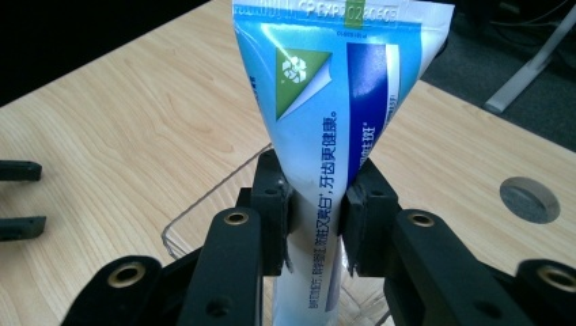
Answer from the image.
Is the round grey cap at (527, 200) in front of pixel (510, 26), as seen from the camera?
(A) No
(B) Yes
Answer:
B
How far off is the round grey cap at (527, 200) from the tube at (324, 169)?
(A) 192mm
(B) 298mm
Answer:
B
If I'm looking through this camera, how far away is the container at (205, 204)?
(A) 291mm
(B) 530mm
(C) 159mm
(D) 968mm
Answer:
A
